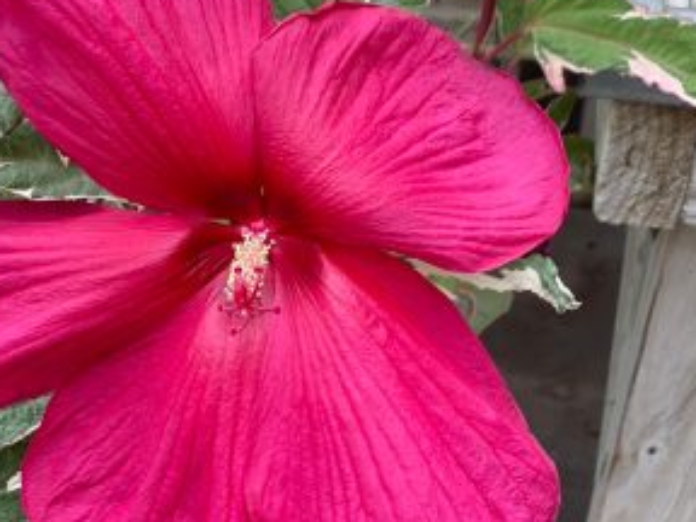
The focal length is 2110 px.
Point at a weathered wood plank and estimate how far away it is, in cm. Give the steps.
Position in the image: (644, 163)
Edge pixels: (634, 223), (653, 105)
Span in pixels = √((653 − 634)² + (223 − 105)²) = 120 px
Real span ≈ 3.7 cm
Distance = focal length × real span ÷ span in pixels = 2110 × 3.7 ÷ 120 = 65.1 cm
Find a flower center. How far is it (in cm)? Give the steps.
Position in the image: (250, 274)
Edge pixels: (240, 320), (259, 223)
Span in pixels = √((259 − 240)² + (320 − 223)²) = 99 px
Real span ≈ 2.4 cm
Distance = focal length × real span ÷ span in pixels = 2110 × 2.4 ÷ 99 = 51.2 cm
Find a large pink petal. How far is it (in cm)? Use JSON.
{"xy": [392, 448], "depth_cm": 50.3}
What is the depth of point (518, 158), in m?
0.479
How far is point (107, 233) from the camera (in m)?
0.522
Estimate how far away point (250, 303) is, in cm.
52.0
